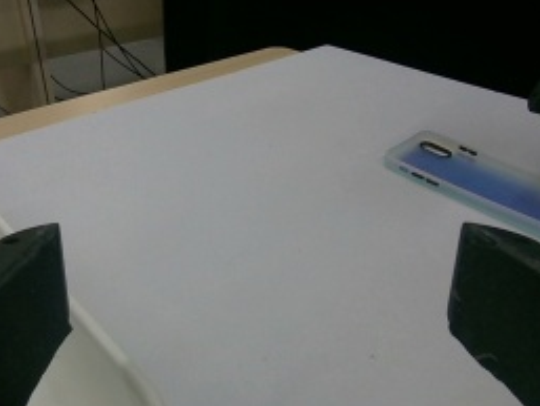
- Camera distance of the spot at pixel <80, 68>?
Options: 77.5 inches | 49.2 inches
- 77.5 inches
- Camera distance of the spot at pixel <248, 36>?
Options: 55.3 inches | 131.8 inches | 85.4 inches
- 55.3 inches
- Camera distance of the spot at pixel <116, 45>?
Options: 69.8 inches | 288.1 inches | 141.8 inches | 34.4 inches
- 69.8 inches
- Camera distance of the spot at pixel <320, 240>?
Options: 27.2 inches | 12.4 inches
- 12.4 inches
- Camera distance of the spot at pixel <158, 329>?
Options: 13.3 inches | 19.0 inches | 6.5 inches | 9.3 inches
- 9.3 inches
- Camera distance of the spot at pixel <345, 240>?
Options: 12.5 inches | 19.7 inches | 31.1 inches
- 12.5 inches
